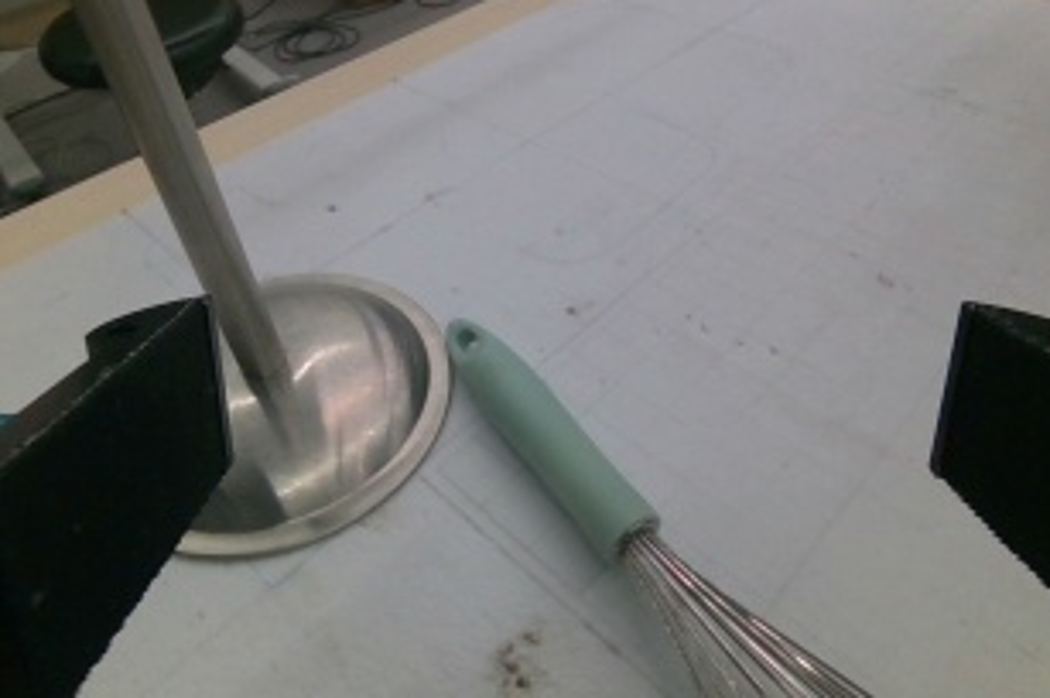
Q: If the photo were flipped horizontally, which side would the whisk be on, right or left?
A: Left
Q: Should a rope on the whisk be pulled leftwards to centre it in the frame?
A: Yes
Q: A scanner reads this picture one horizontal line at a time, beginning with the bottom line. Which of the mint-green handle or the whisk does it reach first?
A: The whisk
